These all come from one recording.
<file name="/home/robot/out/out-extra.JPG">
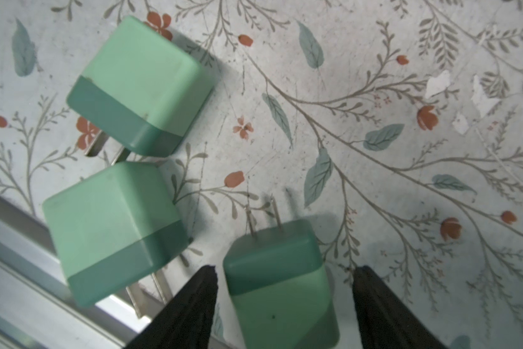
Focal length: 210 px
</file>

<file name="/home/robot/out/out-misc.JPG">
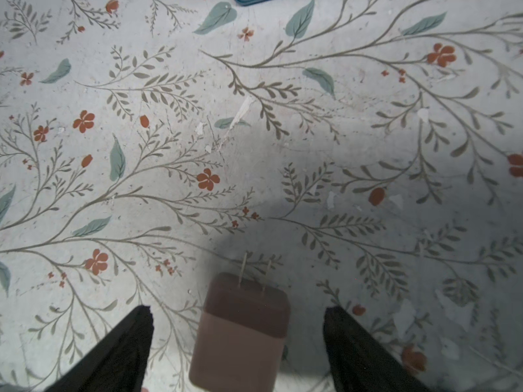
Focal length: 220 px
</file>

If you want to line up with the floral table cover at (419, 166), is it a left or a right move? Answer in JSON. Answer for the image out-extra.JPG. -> {"answer": "right"}
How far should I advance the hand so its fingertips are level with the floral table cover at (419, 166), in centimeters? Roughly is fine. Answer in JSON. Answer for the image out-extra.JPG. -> {"answer_cm": 4}
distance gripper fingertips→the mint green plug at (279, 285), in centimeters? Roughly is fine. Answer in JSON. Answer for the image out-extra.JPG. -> {"answer_cm": 1}
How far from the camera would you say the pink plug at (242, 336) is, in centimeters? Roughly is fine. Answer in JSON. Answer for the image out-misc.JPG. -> {"answer_cm": 10}
